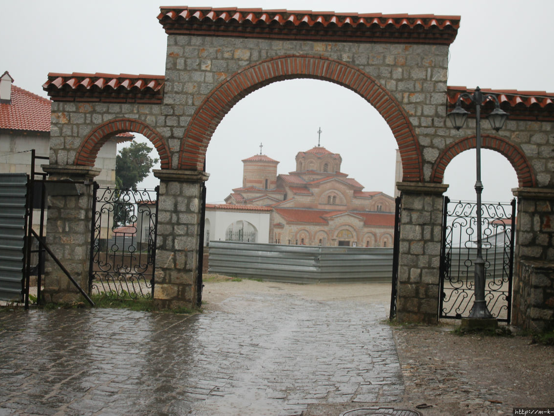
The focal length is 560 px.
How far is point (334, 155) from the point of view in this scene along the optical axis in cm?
7115

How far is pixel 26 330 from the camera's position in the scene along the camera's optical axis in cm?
809

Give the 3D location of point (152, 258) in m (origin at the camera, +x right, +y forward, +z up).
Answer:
(-2.35, 10.67, -0.95)

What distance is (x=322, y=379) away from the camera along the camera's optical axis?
6.34m

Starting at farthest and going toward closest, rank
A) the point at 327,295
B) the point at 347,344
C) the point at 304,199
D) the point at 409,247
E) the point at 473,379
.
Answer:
the point at 304,199 > the point at 327,295 > the point at 409,247 > the point at 347,344 > the point at 473,379

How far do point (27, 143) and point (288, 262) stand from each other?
12373mm

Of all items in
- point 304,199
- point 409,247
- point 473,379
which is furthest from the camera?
point 304,199

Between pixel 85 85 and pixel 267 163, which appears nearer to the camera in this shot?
pixel 85 85

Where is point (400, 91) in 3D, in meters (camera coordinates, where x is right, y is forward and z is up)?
(2.16, 9.78, 2.03)

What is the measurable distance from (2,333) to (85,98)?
14.6 feet

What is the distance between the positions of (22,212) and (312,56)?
569 cm

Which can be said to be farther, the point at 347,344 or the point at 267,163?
the point at 267,163

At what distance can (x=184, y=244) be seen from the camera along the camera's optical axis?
10136mm

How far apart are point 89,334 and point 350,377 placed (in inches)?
152

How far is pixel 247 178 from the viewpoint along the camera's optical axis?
233ft

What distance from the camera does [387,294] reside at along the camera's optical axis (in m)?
16.3

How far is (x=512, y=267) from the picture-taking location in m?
9.74

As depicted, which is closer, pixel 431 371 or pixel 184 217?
pixel 431 371

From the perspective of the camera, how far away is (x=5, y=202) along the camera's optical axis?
32.2 feet

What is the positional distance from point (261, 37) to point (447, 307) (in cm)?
727

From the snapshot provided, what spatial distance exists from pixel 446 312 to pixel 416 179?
7.73 feet

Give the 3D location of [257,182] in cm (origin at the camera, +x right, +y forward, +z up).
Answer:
(-249, 7048, 317)

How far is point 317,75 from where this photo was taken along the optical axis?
997 cm
